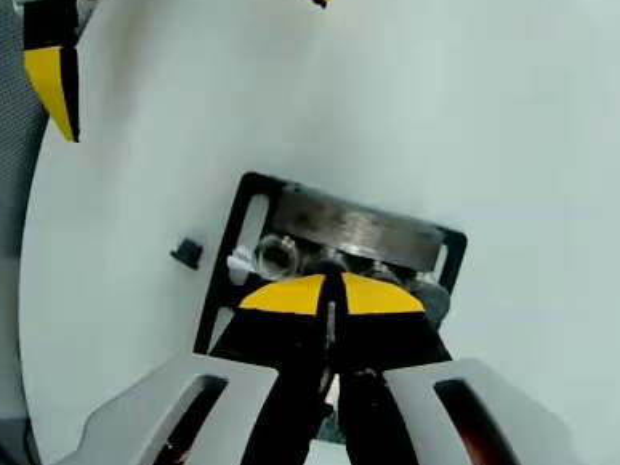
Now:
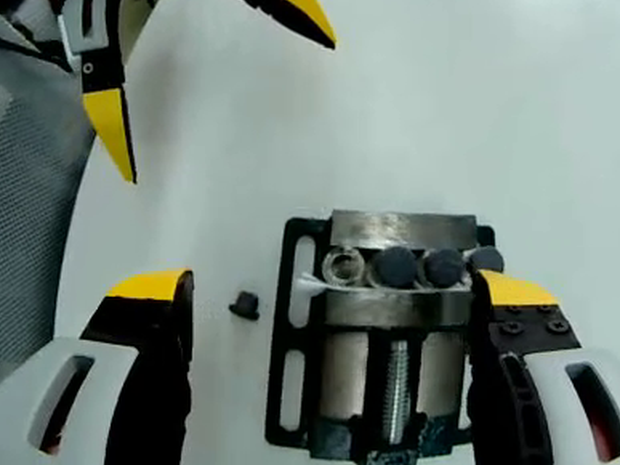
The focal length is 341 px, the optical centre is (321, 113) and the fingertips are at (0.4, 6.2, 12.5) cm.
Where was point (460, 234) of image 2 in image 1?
[422, 249]
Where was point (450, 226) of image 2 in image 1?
[414, 238]
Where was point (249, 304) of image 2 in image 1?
[190, 253]
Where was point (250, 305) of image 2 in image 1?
[192, 255]
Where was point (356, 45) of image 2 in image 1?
out of view
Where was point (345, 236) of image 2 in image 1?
[289, 222]
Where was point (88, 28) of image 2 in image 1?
out of view
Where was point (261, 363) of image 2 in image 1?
[194, 311]
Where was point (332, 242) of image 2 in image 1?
[274, 224]
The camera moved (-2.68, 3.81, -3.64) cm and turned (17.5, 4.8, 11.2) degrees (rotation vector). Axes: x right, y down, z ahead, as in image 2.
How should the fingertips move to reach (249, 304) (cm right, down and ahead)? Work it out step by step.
Match in image 1: (190, 253)
Lens distortion: noticeable, but triangulation still works here
With the camera's turn undone = (190, 253) rotated by (-17.5, -4.8, -11.2) degrees = (172, 441)
Parallax in y = 441 - 304 = 137 px
Pixels from centre = 441 - 113 = 328 px
Depth = (focal length * move down - pixels from centre * move ahead) / parallax = (341 * 3.81 - 328 * (-3.64)) / 137 = (1299.21 - (-1193.92)) / 137 = 2493.13 / 137 = 18.2 cm
Right of the camera: about -4.4 cm
Down from the camera: about 11.7 cm
Offset = (right, down, depth) - fingertips = (-4.4, 11.7, 18.2) - (0.4, 6.2, 12.5) = (-4.8, 5.5, 5.7) cm
Between the fingers? no
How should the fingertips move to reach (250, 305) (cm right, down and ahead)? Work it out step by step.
Match in image 1: (192, 255)
Lens distortion: noticeable, but triangulation still works here
With the camera's turn undone = (192, 255) rotated by (-17.5, -4.8, -11.2) degrees = (175, 444)
Parallax in y = 444 - 305 = 139 px
Pixels from centre = 444 - 113 = 331 px
Depth = (focal length * move down - pixels from centre * move ahead) / parallax = (341 * 3.81 - 331 * (-3.64)) / 139 = (1299.21 - (-1204.84)) / 139 = 2504.05 / 139 = 18.0 cm
Right of the camera: about -4.3 cm
Down from the camera: about 11.6 cm
Offset = (right, down, depth) - fingertips = (-4.3, 11.6, 18.0) - (0.4, 6.2, 12.5) = (-4.7, 5.4, 5.5) cm
Between the fingers? no
